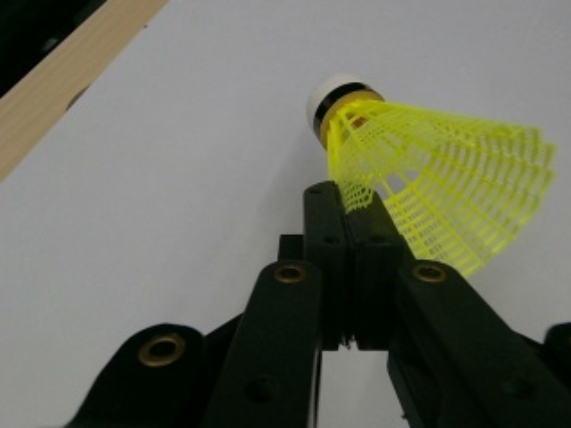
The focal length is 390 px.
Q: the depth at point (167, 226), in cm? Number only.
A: 18.7
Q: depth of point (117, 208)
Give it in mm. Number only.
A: 197
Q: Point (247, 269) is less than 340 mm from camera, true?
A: Yes
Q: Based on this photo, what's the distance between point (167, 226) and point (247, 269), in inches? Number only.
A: 1.8
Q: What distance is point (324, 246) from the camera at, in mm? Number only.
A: 84
